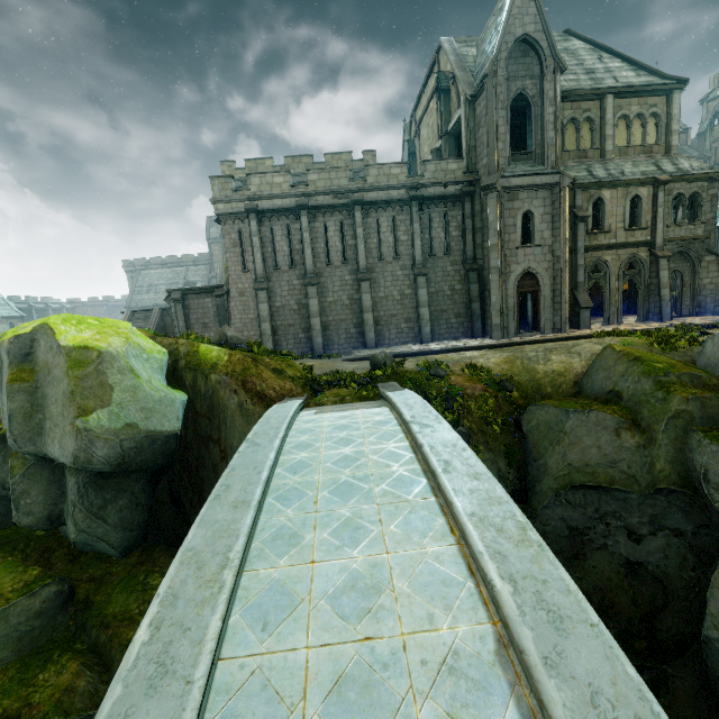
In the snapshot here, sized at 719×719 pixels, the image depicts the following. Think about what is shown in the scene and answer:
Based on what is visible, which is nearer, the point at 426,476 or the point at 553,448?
the point at 426,476

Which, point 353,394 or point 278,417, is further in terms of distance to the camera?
point 353,394

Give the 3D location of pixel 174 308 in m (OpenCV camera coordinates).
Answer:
(-15.16, -4.19, 29.48)

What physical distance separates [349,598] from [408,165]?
1596 inches

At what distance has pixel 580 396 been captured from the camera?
1376cm

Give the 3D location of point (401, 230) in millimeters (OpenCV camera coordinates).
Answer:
(2578, -7872, 22000)

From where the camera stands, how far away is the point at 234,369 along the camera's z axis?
1177 centimetres

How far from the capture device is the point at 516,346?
1892cm

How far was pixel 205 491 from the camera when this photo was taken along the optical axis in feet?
36.0

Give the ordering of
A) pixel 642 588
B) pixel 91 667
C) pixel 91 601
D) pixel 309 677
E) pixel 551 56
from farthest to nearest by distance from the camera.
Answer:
pixel 551 56, pixel 642 588, pixel 91 601, pixel 91 667, pixel 309 677

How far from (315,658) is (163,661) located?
121 cm

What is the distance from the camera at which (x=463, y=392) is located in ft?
46.0

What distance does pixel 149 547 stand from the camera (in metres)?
10.8

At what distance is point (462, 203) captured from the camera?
2184 centimetres

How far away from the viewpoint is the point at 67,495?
9.25 meters

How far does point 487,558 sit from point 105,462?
8355 millimetres

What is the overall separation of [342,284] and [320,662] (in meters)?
20.5

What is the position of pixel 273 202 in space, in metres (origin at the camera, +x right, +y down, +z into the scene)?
(-5.04, -9.20, 21.09)

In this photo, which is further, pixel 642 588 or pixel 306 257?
pixel 306 257

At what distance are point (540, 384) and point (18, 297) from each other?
85.4 m

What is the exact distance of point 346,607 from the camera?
3.50 metres

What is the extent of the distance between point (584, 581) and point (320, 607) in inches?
453

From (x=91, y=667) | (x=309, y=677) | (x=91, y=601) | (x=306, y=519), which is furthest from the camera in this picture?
(x=91, y=601)
